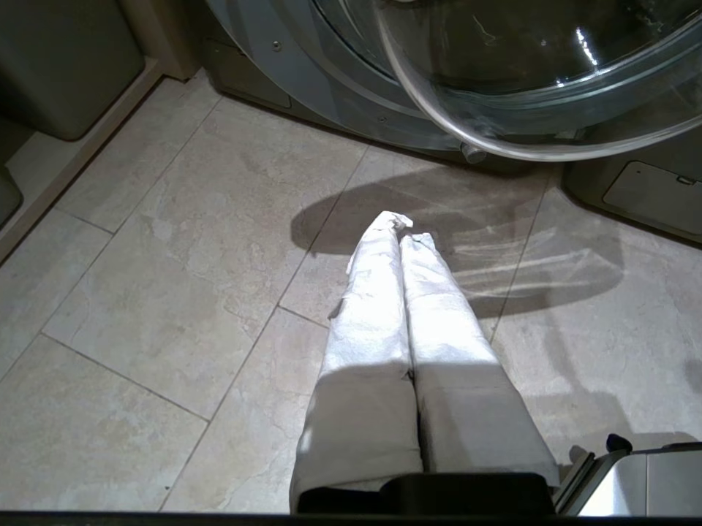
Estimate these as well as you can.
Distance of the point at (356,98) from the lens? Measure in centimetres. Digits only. 44.6
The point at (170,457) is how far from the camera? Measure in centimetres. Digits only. 68.9
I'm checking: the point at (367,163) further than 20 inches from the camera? yes
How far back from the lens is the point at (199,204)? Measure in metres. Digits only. 0.889
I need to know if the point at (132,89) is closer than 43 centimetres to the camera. no
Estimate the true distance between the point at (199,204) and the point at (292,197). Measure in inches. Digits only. 6.8
